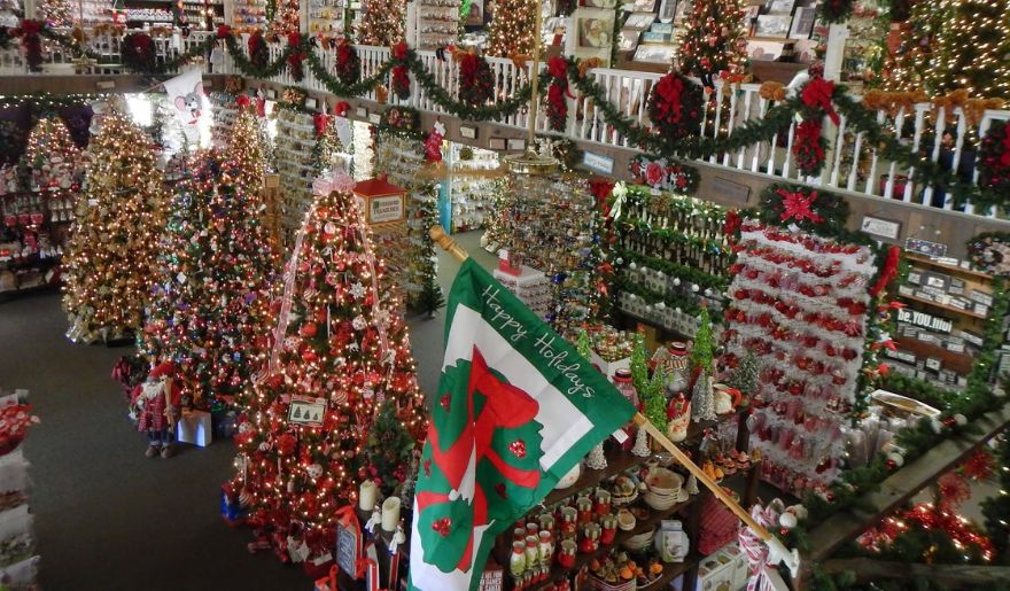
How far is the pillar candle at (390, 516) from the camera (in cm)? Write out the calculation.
Edges: (391, 496), (389, 531)
Actual size: about 19.0 cm
Size in the image = sqrt((391 - 389)^2 + (531 - 496)^2) = 35 px
Focal length: about 770 px
Distance from the camera = focal length * actual size / size in the image = 770 * 19.0 / 35 = 418.0 cm
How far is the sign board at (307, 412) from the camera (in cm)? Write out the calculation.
Edges: (288, 410), (325, 410)
Actual size: about 25.0 cm
Size in the image = 325 - 288 = 37 px
Distance from the camera = focal length * actual size / size in the image = 770 * 25.0 / 37 = 520.3 cm
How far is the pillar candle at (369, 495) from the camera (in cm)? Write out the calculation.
Edges: (370, 479), (366, 511)
Actual size: about 18.3 cm
Size in the image = sqrt((370 - 366)^2 + (511 - 479)^2) = 32 px
Distance from the camera = focal length * actual size / size in the image = 770 * 18.3 / 32 = 440.3 cm
